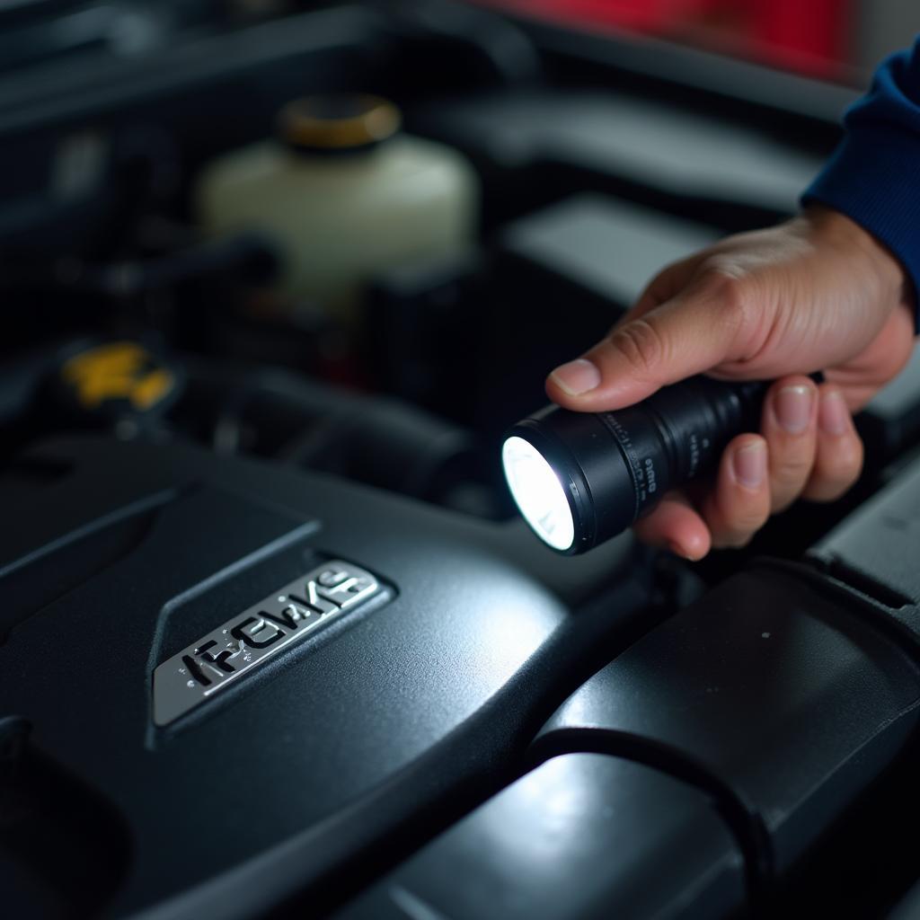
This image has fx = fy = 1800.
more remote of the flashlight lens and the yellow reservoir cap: the yellow reservoir cap
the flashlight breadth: 3.0 cm
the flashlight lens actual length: 3.6 cm
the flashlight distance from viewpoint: 49.7 cm
